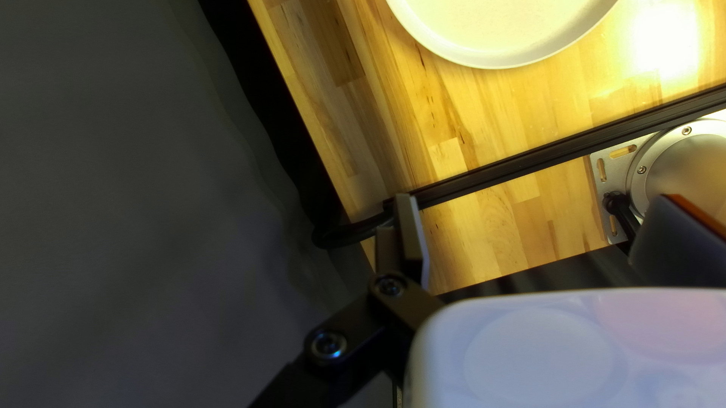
- Is the spot at pixel (234, 161) at a shallower depth than the spot at pixel (139, 32)?
- No
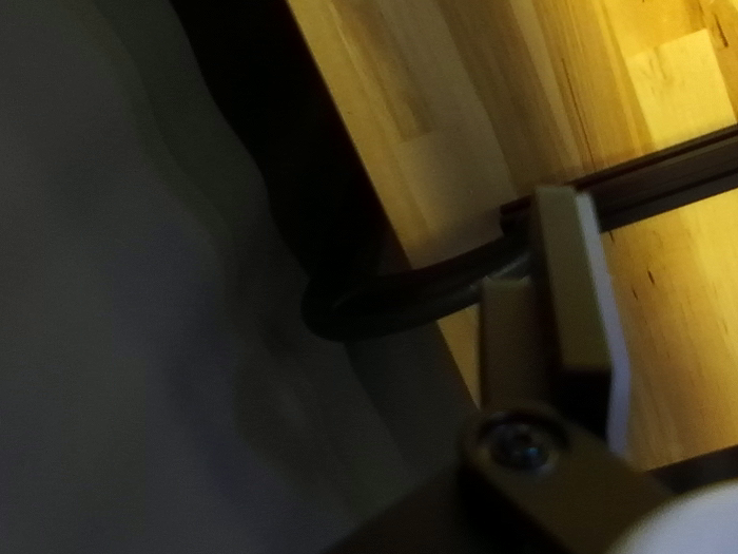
- Is the spot at pixel (55, 268) at a shallower depth than the spot at pixel (269, 403)?
- Yes
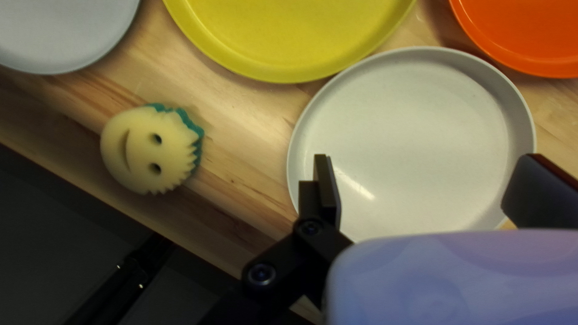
- Is the spot at pixel (299, 264) at a shallower depth than the spot at pixel (214, 211)?
- Yes
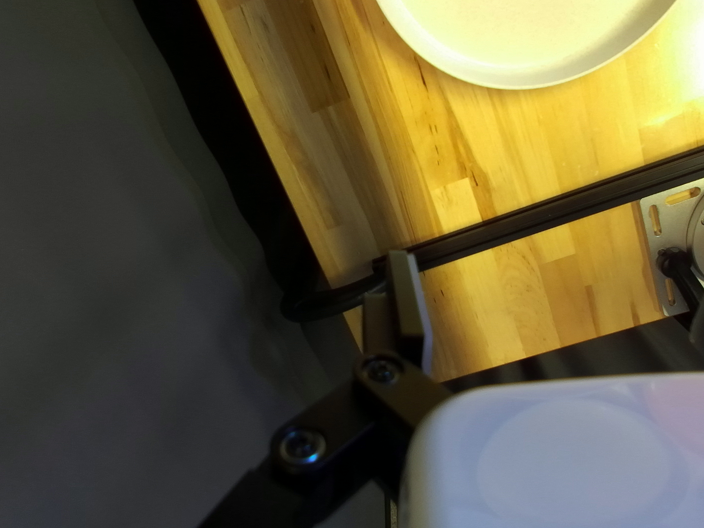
- Is the spot at pixel (375, 226) at a shallower depth than the spot at pixel (102, 407)?
- No
